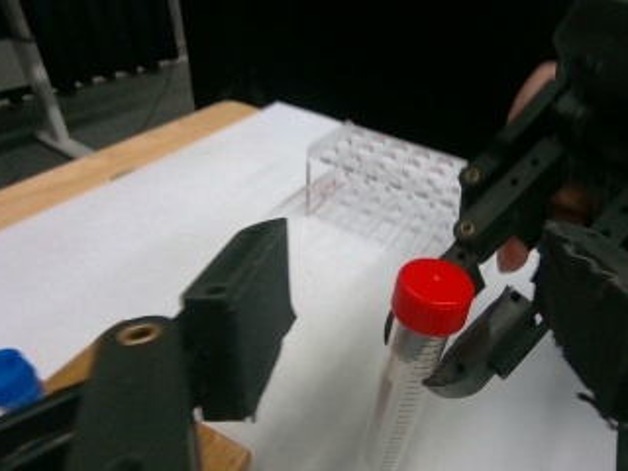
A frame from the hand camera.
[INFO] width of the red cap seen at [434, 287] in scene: 19 mm
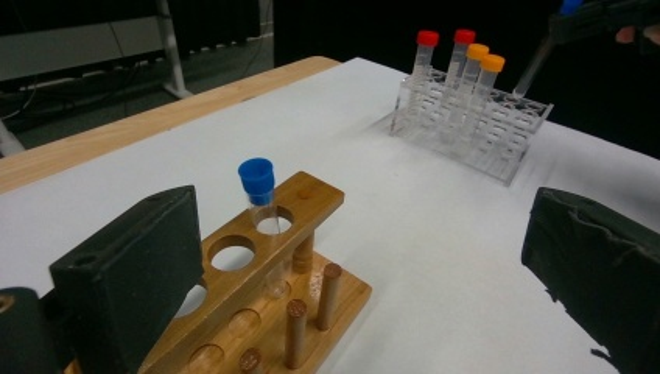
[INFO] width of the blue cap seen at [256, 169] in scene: 14 mm
